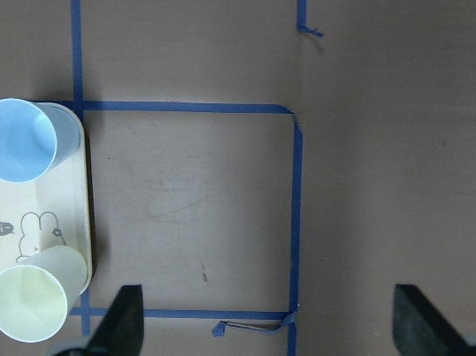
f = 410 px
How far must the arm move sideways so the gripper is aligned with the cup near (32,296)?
left: 22.3 cm

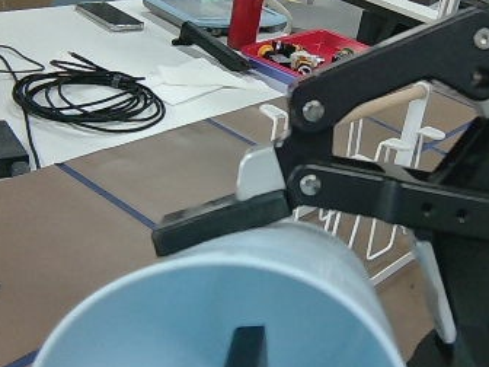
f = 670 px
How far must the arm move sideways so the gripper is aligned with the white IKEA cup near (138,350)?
left: 6.6 cm

